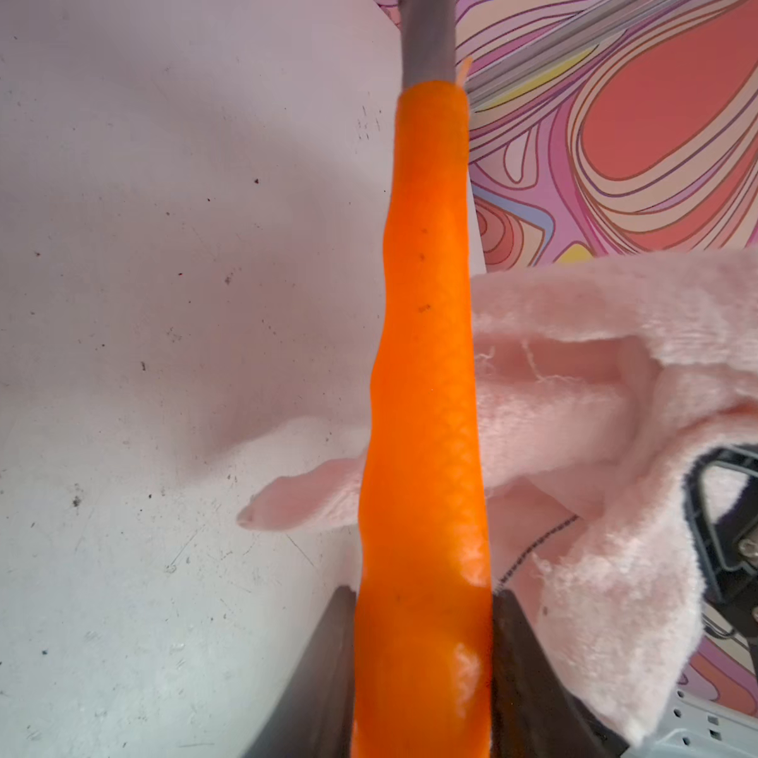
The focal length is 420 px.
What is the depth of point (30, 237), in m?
0.19
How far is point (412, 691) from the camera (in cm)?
6.6
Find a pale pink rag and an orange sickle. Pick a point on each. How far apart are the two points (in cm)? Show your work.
Pale pink rag: at (630, 412), depth: about 14.5 cm
Orange sickle: at (423, 617), depth: about 7.1 cm
Offset across the image: about 7.7 cm
Depth offset = 14.5 - 7.1 = 7.4 cm
Distance = sqrt(offset across the image^2 + depth offset^2) = sqrt(7.7^2 + 7.4^2) = 10.7 cm
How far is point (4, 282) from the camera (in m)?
0.18
